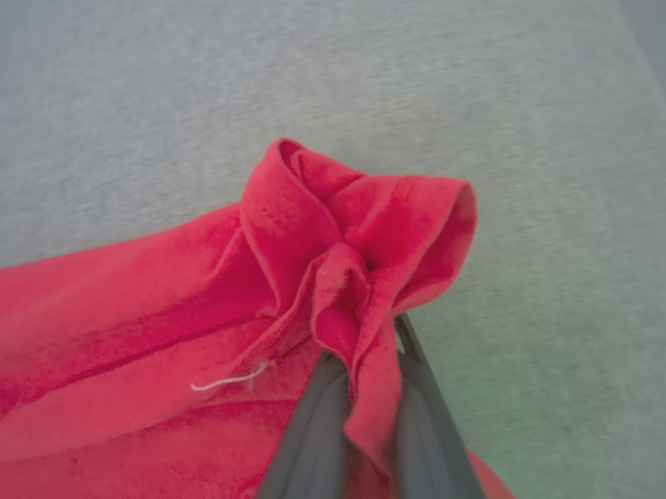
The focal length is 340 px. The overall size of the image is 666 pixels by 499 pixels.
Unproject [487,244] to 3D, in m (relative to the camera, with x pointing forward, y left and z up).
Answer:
(0.146, -0.069, 0.002)

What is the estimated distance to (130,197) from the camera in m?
0.18

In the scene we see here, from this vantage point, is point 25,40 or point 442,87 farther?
point 25,40

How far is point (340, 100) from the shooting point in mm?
171

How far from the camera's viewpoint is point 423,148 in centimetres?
16.2

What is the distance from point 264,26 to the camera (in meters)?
0.19

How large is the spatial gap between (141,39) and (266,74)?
0.291ft

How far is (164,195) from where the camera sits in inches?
6.92

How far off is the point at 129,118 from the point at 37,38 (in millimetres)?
113

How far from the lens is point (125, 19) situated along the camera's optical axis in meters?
0.22

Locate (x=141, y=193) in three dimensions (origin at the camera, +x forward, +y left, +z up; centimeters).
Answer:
(17.9, 9.5, 2.8)

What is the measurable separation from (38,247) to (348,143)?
0.545 ft

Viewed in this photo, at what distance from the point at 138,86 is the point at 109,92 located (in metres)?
0.02

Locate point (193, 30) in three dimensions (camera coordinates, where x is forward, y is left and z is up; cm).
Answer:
(20.3, 8.1, 12.8)

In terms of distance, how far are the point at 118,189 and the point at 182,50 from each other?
89mm

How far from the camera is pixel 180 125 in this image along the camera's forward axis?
185 millimetres

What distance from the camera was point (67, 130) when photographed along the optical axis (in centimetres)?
19.8

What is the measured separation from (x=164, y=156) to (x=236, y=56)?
0.224 ft

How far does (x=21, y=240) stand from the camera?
186 millimetres
